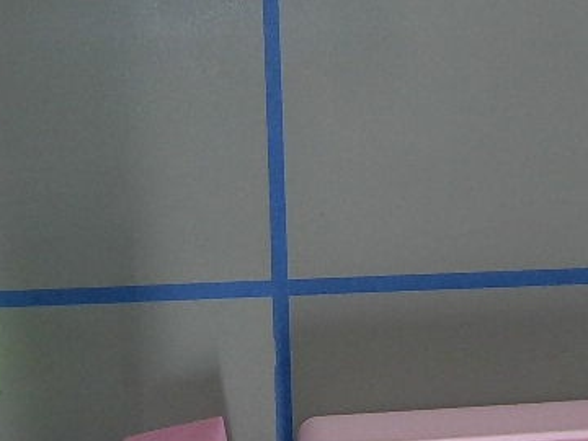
Question: From this vantage point, how far off is point column 151, row 343? Measure in meters. Answer in JSON.
Answer: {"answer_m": 0.458}

Question: I'm wondering how far point column 2, row 126 is from point column 427, row 322. Measure in meters. Answer in JSON.
Answer: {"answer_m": 0.288}

Question: Compute the depth of point column 544, row 208 in camera coordinates. Measure in meters. Answer in JSON.
Answer: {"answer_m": 0.477}

Question: Find the distance between point column 142, row 329 and the camera. Measure in meters. Answer in JSON.
Answer: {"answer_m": 0.458}

